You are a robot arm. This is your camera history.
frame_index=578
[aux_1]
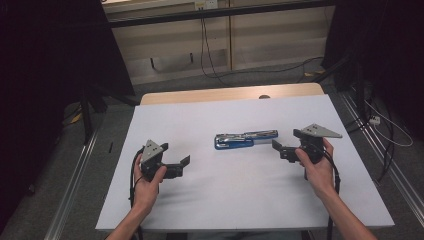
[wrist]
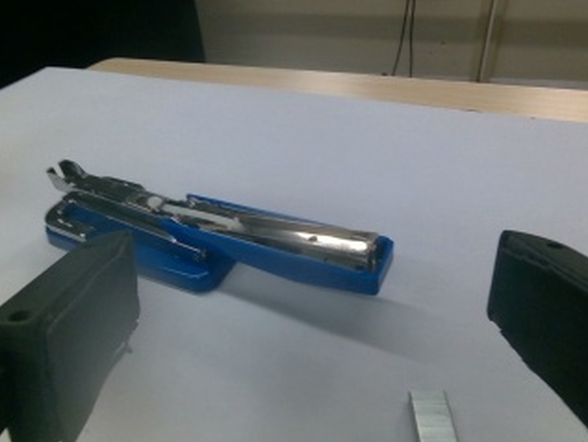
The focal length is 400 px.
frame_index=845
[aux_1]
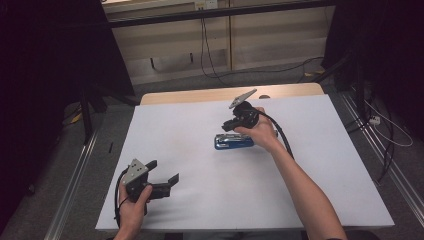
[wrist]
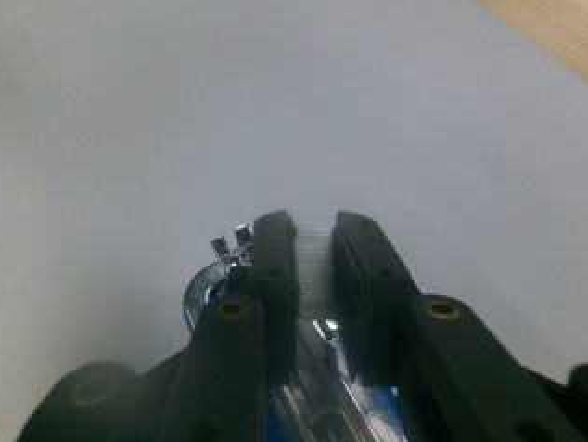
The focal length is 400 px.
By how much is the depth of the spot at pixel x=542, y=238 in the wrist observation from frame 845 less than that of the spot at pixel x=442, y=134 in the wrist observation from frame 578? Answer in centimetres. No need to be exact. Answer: 11
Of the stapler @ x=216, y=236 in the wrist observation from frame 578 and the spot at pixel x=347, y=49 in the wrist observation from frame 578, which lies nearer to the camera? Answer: stapler @ x=216, y=236 in the wrist observation from frame 578
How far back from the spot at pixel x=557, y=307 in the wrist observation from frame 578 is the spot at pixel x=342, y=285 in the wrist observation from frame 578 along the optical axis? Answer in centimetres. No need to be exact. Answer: 9
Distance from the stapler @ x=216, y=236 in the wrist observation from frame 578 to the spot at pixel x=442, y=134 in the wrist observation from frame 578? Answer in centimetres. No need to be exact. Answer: 19
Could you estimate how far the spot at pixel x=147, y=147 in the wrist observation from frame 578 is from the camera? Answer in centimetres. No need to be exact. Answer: 33
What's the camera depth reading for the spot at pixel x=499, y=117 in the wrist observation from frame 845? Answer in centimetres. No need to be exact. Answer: 21
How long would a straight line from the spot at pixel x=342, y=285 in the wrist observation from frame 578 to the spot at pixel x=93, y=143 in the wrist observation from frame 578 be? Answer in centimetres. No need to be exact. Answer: 29
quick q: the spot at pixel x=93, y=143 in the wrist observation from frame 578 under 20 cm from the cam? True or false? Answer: false
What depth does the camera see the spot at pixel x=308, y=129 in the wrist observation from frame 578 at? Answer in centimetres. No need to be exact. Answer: 32
